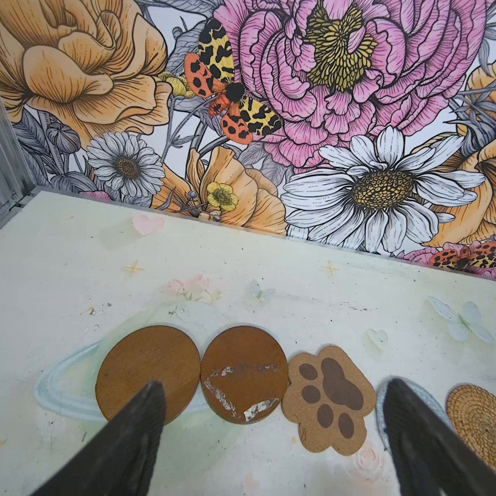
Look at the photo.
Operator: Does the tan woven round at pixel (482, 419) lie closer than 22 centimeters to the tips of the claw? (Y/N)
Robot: N.
